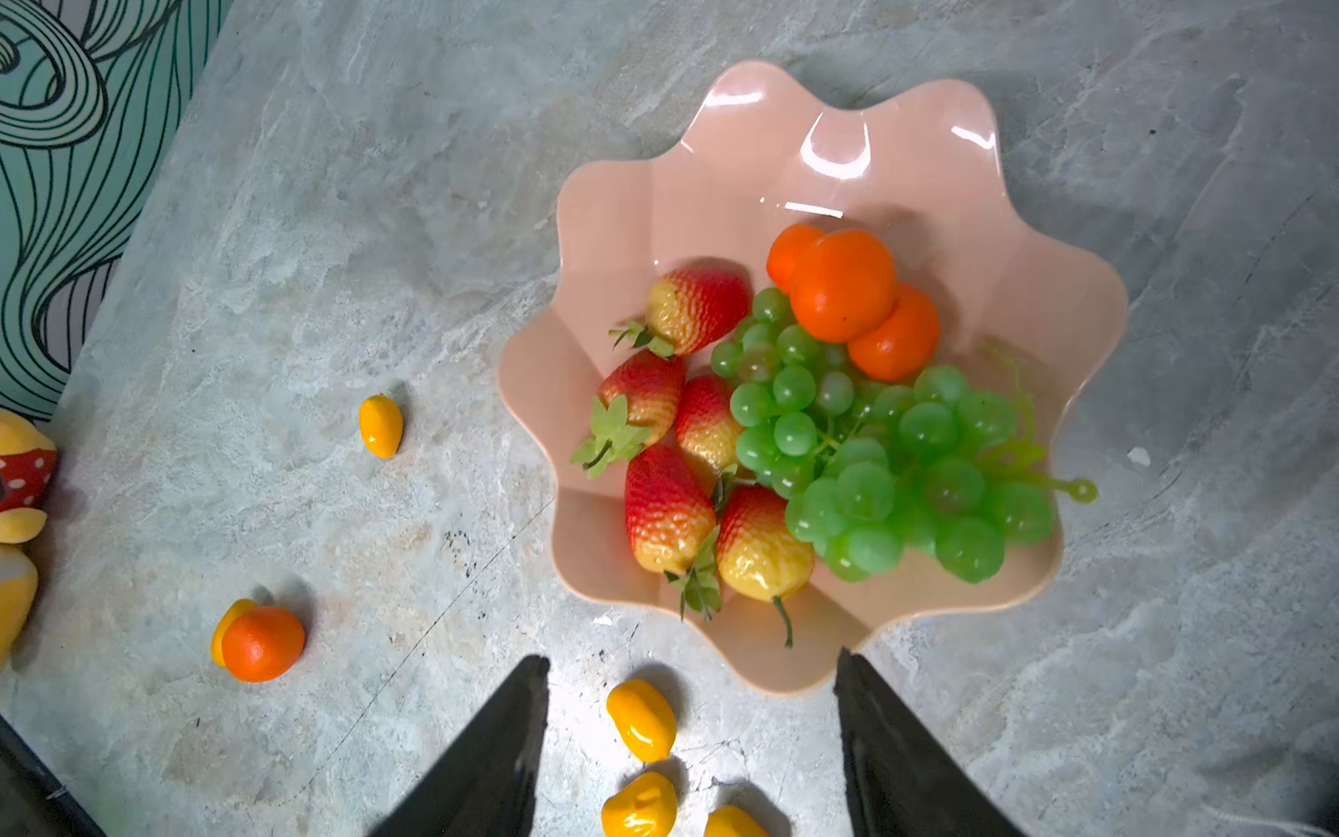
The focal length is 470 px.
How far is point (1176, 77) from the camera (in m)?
0.238
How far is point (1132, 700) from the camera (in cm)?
20.2
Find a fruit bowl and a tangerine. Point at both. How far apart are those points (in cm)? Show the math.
Fruit bowl: pixel (774, 161), depth ~ 24.4 cm
Tangerine: pixel (844, 280), depth ~ 19.0 cm
Offset across the image ~ 7.4 cm
Depth offset = 24.4 - 19.0 = 5.4 cm
Total distance = sqrt(offset across the image**2 + depth offset**2) = sqrt(7.4**2 + 5.4**2) = 9.2 cm
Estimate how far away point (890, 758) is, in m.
0.067
